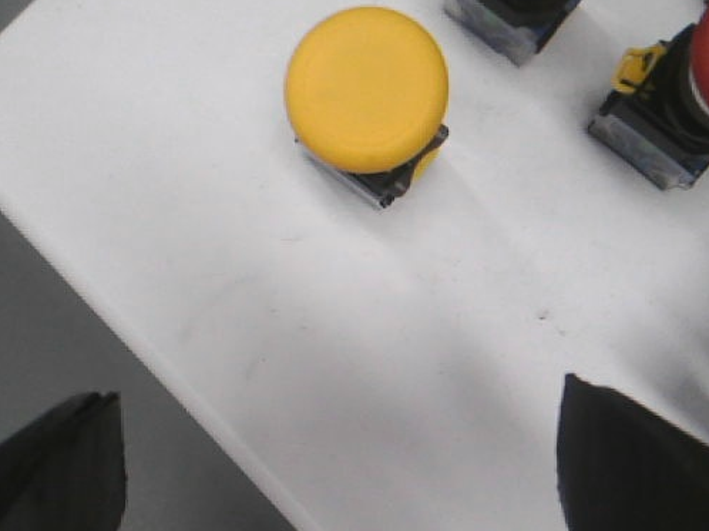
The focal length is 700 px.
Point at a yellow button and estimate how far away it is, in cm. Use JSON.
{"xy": [368, 74], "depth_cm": 16.0}
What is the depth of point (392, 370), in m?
0.23
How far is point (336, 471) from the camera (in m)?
0.23
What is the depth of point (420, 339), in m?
0.23
